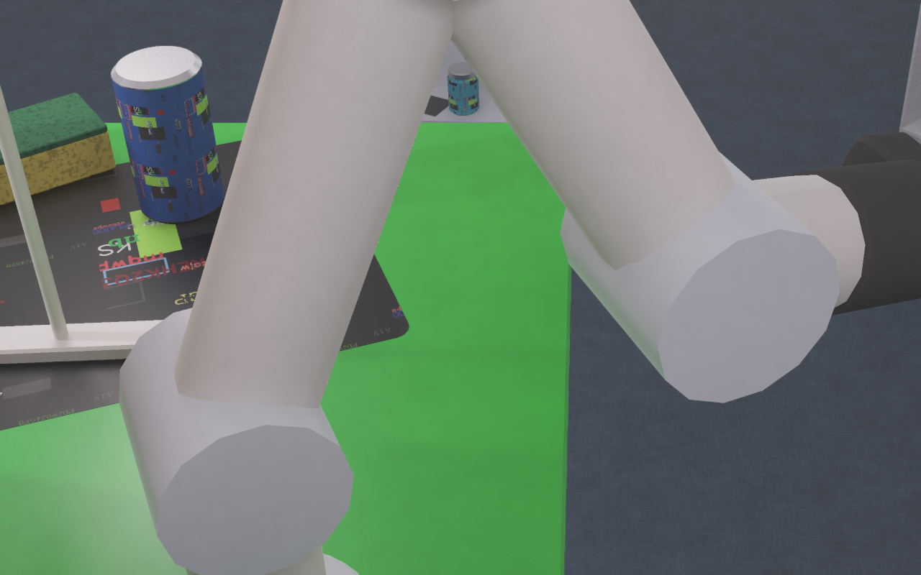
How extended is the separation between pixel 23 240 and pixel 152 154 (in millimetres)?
127

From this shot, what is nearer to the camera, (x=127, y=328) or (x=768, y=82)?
(x=127, y=328)

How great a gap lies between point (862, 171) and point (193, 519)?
0.33 m

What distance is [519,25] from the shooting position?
47.1 centimetres

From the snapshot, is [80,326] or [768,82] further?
[768,82]

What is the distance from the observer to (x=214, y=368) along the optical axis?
0.53 metres

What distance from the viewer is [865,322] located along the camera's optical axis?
2.28 m

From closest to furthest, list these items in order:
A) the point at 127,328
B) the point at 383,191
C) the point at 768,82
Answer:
the point at 383,191, the point at 127,328, the point at 768,82

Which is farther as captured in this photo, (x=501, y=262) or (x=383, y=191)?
(x=501, y=262)

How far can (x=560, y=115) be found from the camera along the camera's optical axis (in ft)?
1.61

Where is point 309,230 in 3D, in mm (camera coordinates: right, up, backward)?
(-57, 22, -500)

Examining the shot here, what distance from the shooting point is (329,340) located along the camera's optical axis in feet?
1.75

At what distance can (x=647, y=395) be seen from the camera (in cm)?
214.6

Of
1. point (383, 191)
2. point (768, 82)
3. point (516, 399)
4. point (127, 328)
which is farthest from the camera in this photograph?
point (768, 82)

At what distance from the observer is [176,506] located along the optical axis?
1.735 feet

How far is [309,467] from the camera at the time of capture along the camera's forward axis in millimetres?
544

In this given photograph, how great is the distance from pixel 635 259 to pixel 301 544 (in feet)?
0.61

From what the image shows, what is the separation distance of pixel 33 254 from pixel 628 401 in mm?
1417

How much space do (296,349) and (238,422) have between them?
37 millimetres

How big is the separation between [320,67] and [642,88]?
0.12 m

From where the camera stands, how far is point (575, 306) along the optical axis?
7.709 feet

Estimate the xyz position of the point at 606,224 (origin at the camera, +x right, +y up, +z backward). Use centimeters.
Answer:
(5.8, 2.5, -52.2)

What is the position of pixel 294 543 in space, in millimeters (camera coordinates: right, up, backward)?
(-71, -109, -564)
